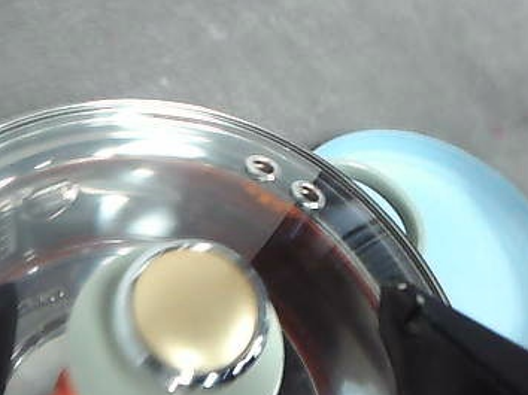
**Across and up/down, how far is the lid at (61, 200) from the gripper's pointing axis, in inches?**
left 2.5 and down 2.0

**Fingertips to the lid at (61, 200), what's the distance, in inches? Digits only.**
7.3

